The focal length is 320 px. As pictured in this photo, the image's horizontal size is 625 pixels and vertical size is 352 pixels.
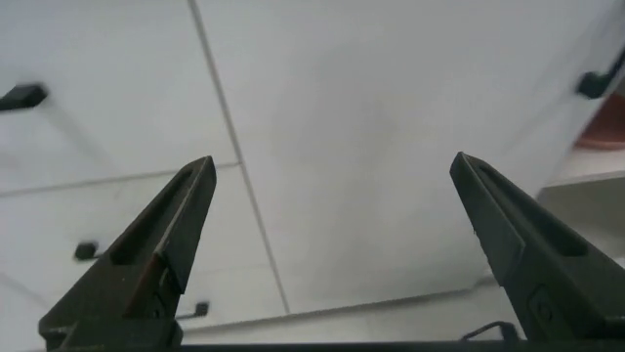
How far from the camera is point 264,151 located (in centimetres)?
30.5

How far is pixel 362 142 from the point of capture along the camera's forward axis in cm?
31.3

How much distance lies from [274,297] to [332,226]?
24.4 centimetres

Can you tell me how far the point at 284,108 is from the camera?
10.70 inches

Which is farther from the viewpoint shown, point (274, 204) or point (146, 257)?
point (274, 204)

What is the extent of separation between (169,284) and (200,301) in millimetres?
532

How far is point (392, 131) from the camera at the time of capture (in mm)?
309

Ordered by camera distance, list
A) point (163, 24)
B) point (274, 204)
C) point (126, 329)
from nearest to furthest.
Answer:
point (126, 329), point (163, 24), point (274, 204)

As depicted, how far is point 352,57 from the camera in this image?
0.24 metres

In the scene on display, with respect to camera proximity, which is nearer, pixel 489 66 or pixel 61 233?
pixel 489 66

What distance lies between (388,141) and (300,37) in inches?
5.50

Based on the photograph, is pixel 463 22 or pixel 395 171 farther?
pixel 395 171

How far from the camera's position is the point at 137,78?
9.38 inches

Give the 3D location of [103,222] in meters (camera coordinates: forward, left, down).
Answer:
(0.362, 0.240, 0.052)

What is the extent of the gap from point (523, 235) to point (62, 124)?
326mm

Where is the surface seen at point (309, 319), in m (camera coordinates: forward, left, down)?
(0.739, 0.002, 0.332)

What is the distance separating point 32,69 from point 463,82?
0.34 m

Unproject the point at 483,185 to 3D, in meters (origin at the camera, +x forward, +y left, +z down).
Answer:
(0.104, -0.058, 0.002)

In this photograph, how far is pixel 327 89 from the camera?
0.26 m

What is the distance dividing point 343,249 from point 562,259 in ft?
1.35

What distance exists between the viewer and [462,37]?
0.24 metres

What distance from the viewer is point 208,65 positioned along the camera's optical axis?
0.23 m

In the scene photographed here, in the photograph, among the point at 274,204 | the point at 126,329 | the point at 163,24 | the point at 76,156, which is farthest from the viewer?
the point at 274,204
